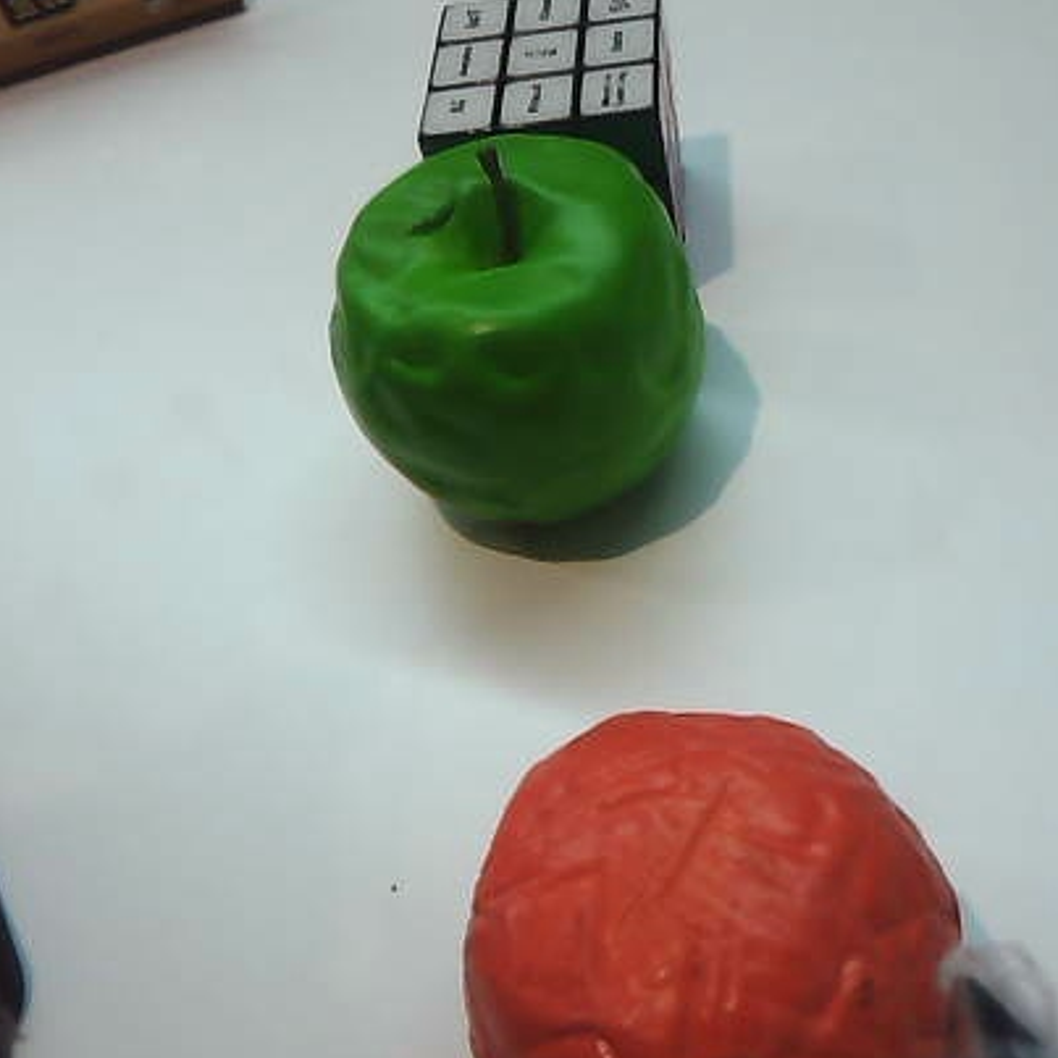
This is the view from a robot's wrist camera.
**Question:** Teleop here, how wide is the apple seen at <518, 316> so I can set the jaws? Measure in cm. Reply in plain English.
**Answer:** Width-wise, the apple seen at <518, 316> comes in at 7.5 cm.

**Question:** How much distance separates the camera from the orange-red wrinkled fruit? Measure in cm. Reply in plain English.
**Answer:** In this image, the depth of the orange-red wrinkled fruit is roughly 14.8 cm.

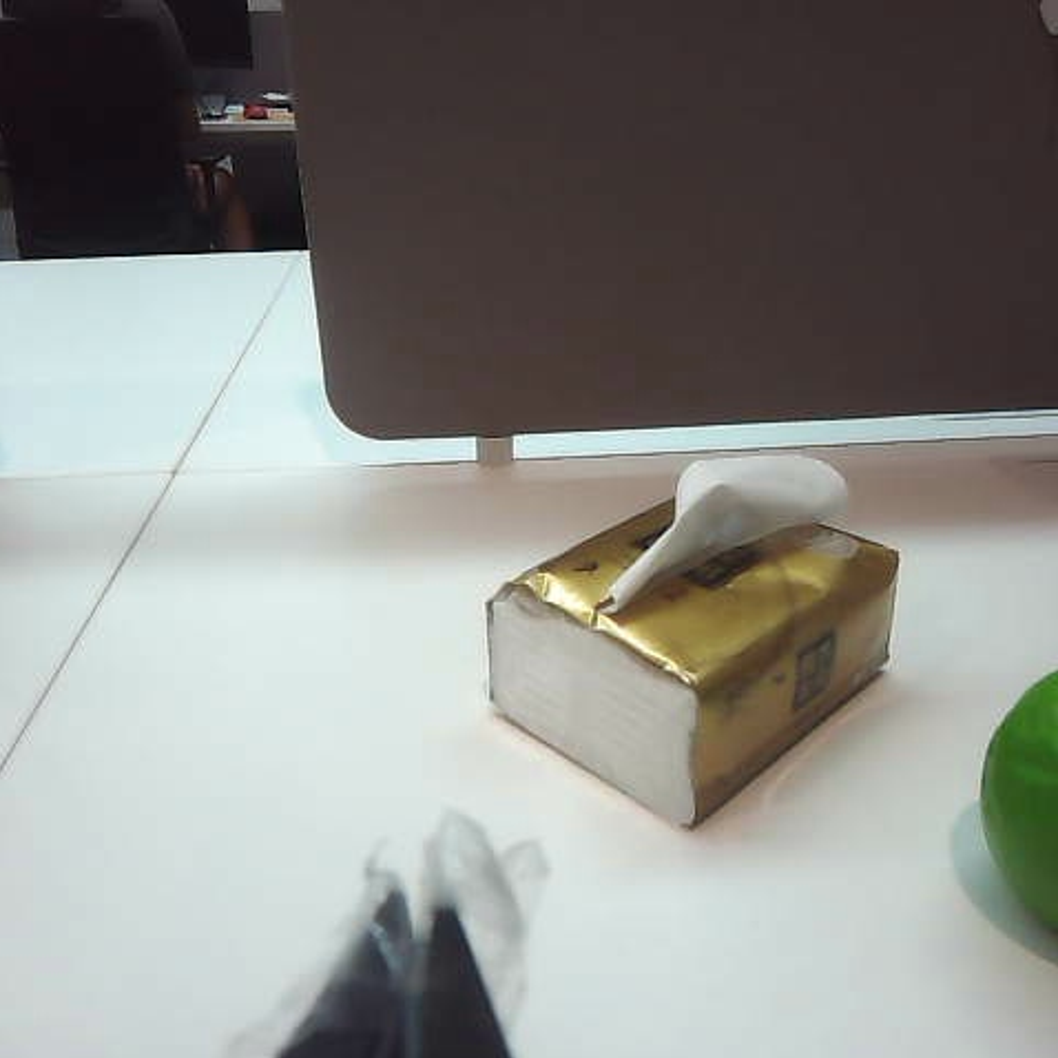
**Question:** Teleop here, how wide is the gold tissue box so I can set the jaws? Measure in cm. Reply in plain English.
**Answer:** Width-wise, the gold tissue box comes in at 13.8 cm.

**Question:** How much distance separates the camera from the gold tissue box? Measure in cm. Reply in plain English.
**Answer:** In this image, the depth of the gold tissue box is roughly 32.2 cm.

